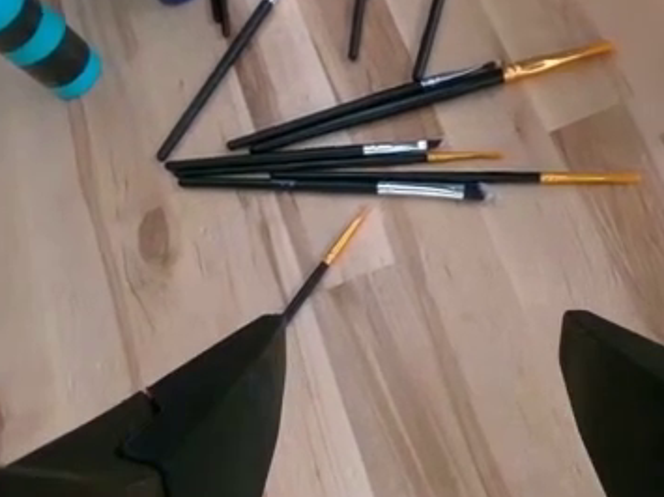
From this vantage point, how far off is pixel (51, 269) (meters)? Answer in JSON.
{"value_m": 0.324}

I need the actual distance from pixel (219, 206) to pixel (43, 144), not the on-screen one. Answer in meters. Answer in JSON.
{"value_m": 0.115}

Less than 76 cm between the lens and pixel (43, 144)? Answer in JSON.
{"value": true}

